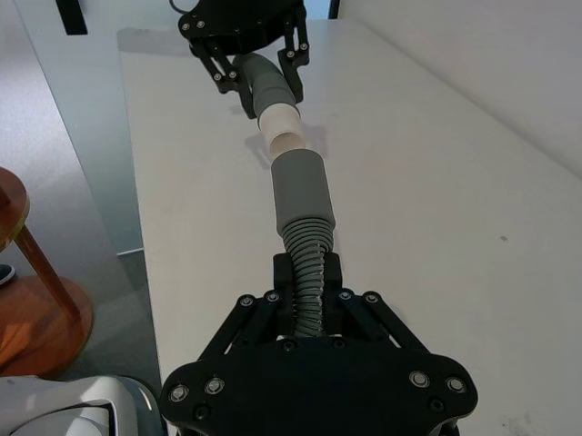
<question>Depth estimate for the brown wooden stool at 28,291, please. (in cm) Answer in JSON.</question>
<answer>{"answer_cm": 94.4}</answer>
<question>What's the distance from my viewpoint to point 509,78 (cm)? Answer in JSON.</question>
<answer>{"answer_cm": 44.5}</answer>
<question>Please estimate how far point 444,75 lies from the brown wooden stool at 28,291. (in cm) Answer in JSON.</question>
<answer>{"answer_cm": 109.9}</answer>
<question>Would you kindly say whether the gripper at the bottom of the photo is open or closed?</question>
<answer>It is closed around the ribbed grey hose.</answer>
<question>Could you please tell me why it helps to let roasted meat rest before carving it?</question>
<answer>Resting lets the juices settle back into the meat, so less is lost when it is carved.</answer>
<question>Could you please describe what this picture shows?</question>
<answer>Two black robotic grippers hold grey hose-like pieces end to end above a pale surface, with a brown wooden piece of furniture and a white rounded object off to the left.</answer>
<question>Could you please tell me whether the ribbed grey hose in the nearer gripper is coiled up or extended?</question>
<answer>The ribbed grey hose is extended rather than coiled up.</answer>
